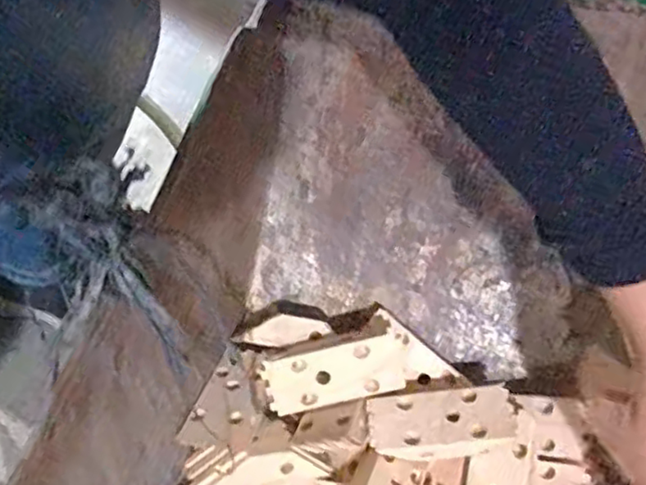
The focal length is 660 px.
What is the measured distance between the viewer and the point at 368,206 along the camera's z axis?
20.00 inches

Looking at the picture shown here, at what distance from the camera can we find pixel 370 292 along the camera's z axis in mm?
521

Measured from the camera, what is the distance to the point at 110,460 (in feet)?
1.078

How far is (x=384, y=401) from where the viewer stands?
46.0cm

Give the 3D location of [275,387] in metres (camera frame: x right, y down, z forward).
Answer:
(-0.034, 0.101, 0.460)

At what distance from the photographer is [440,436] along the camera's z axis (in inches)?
17.40

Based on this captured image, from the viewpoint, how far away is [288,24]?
0.444 metres

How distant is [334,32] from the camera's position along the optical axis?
0.443m

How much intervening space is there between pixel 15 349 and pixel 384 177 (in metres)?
0.356

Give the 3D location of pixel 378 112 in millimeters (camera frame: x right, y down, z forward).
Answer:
(40, -93, 472)

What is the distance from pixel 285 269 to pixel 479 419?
0.615 ft

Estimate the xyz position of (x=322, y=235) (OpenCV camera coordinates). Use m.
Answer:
(0.000, -0.006, 0.521)

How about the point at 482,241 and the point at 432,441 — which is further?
the point at 482,241

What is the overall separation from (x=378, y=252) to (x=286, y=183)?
0.090m

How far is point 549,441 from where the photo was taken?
459mm

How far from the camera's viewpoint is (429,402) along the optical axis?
46.0 centimetres

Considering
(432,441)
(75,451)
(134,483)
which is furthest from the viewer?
(432,441)

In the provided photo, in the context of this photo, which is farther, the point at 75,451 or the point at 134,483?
the point at 134,483

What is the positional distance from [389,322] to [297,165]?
5.50 inches

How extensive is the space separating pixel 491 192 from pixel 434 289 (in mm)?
88

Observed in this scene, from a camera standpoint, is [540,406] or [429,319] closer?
[540,406]

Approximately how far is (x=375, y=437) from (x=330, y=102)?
0.238 m

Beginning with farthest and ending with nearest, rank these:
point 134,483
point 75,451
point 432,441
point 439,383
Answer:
point 439,383
point 432,441
point 134,483
point 75,451
